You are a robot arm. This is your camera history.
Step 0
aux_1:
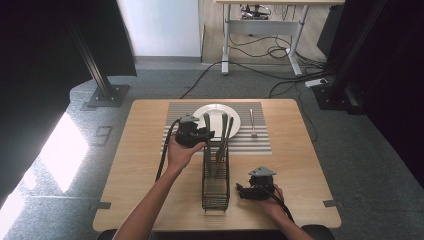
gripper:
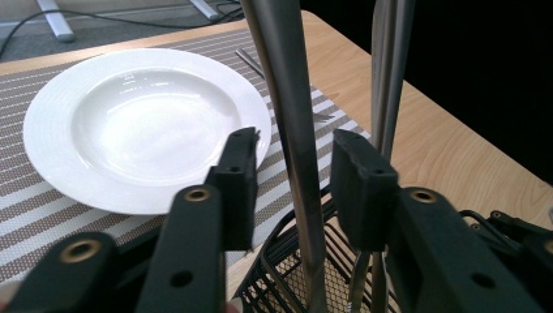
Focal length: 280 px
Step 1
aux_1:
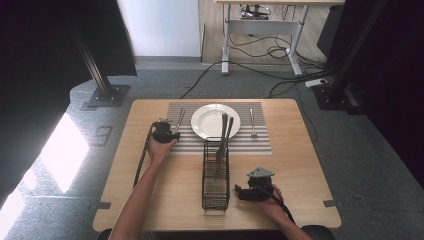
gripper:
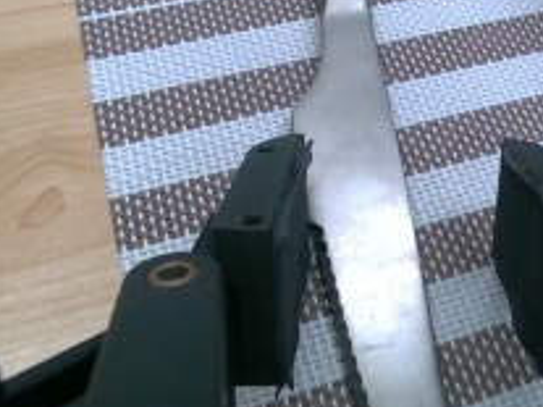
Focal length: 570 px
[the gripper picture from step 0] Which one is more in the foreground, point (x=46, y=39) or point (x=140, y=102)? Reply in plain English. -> Going with point (x=140, y=102).
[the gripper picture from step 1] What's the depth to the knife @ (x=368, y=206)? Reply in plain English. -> Somewhere near 99 millimeters.
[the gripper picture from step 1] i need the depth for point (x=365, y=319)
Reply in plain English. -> 92 millimeters.
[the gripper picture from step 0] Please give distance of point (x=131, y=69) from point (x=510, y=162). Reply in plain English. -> Looks like 518 millimeters.
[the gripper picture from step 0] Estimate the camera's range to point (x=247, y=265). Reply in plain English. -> 234 millimeters or so.
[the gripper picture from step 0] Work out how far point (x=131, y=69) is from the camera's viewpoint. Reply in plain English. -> Somewhere near 302 millimeters.
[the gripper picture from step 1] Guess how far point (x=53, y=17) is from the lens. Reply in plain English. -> Somewhere near 137 millimeters.
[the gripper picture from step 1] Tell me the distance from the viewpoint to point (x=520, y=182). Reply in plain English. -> Roughly 83 millimeters from the viewpoint.
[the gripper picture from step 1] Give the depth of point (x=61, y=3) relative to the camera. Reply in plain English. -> It's 139 millimeters away.
